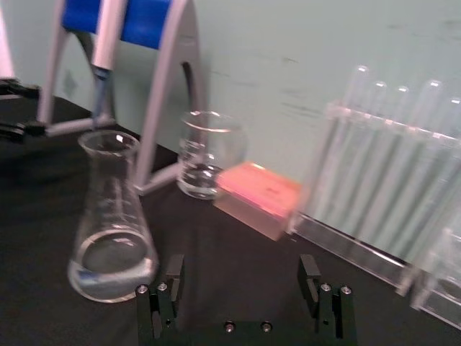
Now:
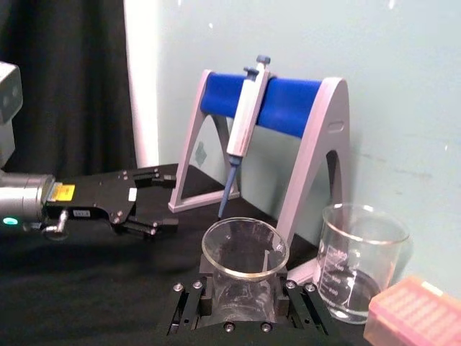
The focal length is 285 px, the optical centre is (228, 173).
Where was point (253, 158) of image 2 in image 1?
[126, 85]
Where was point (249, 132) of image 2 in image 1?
[114, 46]
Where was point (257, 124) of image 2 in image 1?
[122, 39]
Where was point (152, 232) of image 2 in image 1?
[18, 131]
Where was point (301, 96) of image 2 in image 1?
[159, 10]
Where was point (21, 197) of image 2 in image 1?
out of view
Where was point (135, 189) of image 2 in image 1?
out of view
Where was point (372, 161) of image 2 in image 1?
[220, 77]
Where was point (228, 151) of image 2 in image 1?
[94, 64]
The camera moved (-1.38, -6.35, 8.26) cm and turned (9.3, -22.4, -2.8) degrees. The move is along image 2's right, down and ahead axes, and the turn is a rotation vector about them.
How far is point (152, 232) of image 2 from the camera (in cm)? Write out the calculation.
Same point in image 1: (18, 131)
Lens distortion: small
Corrected for the turn = (18, 131) rotated by (-9.3, 22.4, 2.8) degrees = (159, 175)
Disparity in y = 175 - 232 = -57 px
Pixels from centre = 175 - 173 = 2 px
Depth = (focal length * move down - pixels from centre * move ahead) / disparity = (285 * (-6.35) - 2 * 8.26) / (-57) = (-1809.75 - 16.52) / (-57) = -1826.27 / (-57) = 32.0 cm
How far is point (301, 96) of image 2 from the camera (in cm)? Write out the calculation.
Same point in image 1: (159, 10)
Lens distortion: small
Corrected for the turn = (159, 10) rotated by (-9.3, 22.4, 2.8) degrees = (279, 68)
Disparity in y = 68 - 96 = -28 px
Pixels from centre = 68 - 173 = -105 px
Depth = (focal length * move down - pixels from centre * move ahead) / disparity = (285 * (-6.35) - (-105) * 8.26) / (-28) = (-1809.75 - (-867.3)) / (-28) = -942.45 / (-28) = 33.7 cm
